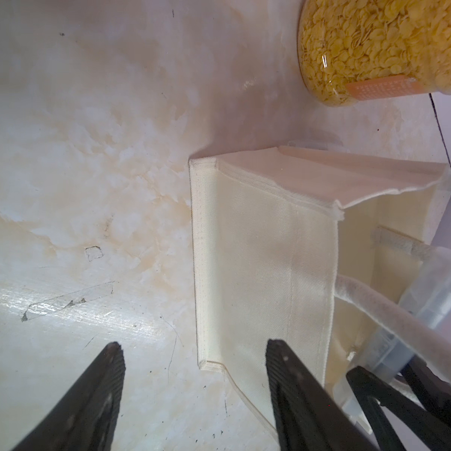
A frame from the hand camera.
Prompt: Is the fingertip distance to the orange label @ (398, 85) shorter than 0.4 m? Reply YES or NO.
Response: YES

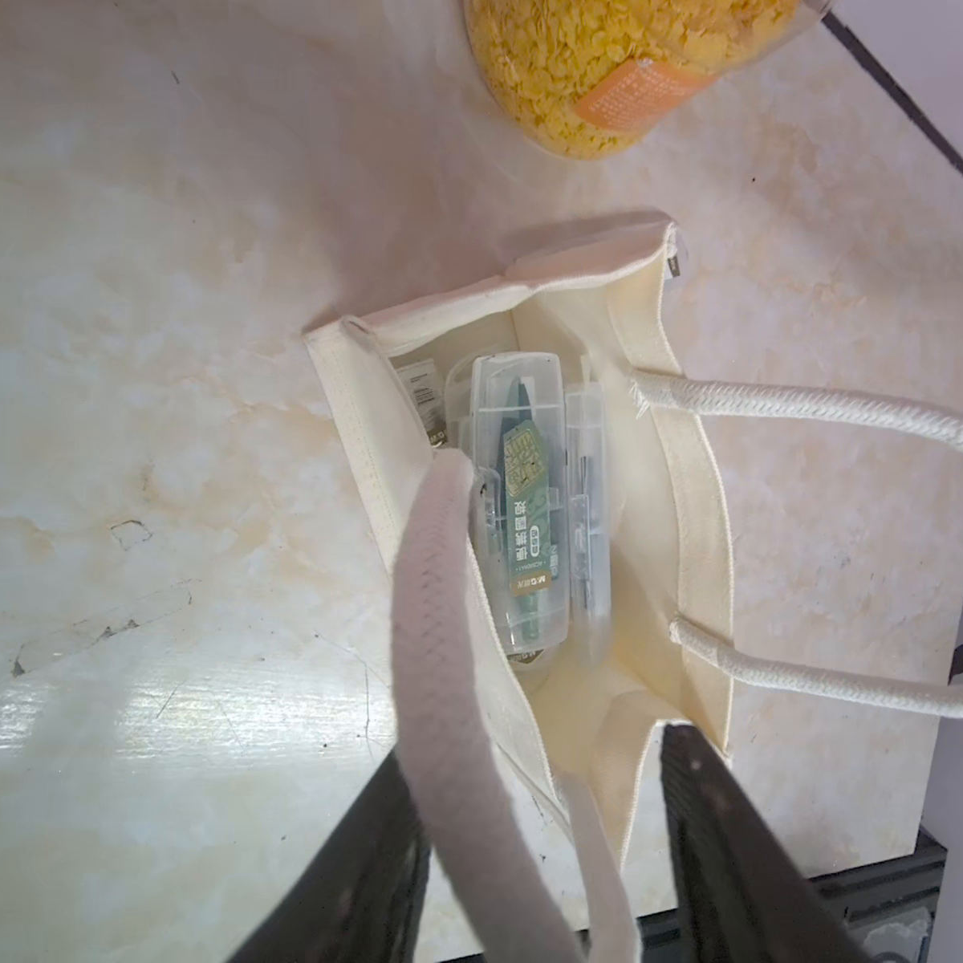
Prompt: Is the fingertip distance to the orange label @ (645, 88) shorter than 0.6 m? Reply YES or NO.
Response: YES

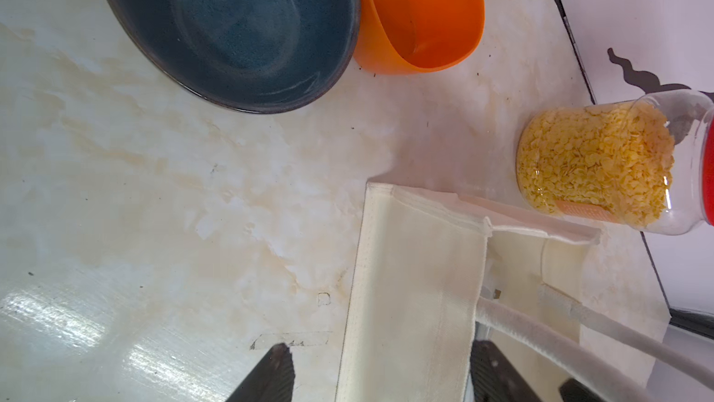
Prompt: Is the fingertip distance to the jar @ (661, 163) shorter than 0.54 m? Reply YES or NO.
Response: YES

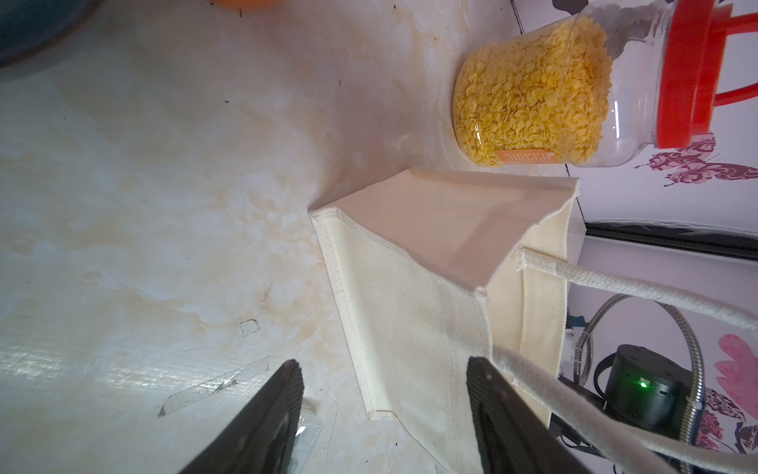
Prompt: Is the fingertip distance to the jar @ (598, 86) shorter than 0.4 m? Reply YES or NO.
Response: YES

